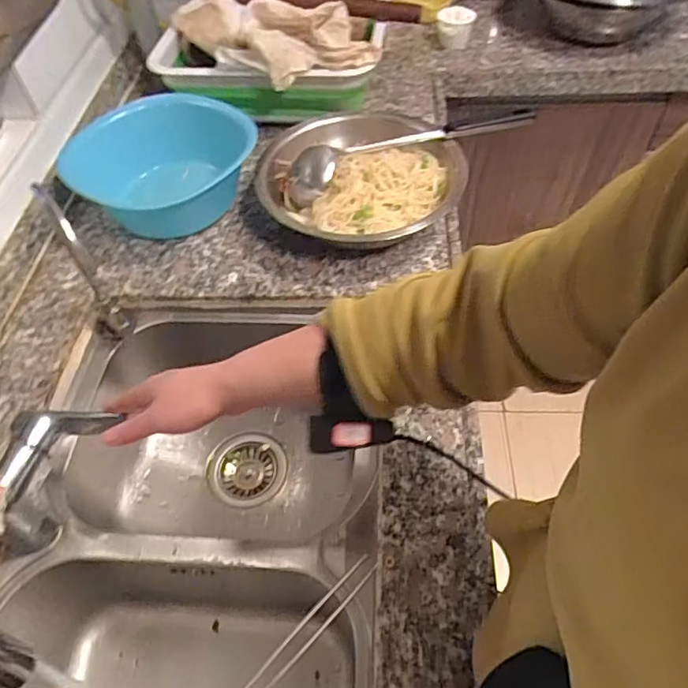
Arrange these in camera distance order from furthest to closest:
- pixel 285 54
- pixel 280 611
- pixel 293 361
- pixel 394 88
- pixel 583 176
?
pixel 583 176 > pixel 394 88 > pixel 285 54 > pixel 280 611 > pixel 293 361

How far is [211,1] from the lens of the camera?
3.187 feet

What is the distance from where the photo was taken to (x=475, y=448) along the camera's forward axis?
1.852 feet

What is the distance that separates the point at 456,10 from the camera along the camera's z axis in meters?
1.121

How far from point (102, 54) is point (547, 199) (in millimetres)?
978

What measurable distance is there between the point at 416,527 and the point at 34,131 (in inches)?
32.32

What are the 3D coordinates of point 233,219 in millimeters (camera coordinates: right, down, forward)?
(-164, -184, 817)

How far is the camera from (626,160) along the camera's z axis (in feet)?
4.130

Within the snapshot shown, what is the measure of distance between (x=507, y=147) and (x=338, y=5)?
444 mm

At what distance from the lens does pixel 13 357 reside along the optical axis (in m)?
0.680

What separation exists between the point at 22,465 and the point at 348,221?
45.3 cm

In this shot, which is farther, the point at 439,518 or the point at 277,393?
the point at 439,518

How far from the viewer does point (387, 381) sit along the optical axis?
0.412 metres

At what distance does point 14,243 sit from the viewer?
0.753 m

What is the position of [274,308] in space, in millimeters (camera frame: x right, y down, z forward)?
(-92, -48, 735)

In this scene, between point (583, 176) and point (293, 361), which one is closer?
point (293, 361)

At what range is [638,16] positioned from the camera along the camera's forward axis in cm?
106.9

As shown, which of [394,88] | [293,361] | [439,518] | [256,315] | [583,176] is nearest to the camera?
[293,361]

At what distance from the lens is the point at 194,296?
2.411 ft

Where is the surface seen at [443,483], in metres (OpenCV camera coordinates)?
(0.099, 0.139, 0.551)

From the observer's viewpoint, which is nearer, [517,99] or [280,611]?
[280,611]

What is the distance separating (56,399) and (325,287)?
350 mm

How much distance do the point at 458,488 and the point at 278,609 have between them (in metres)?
0.271
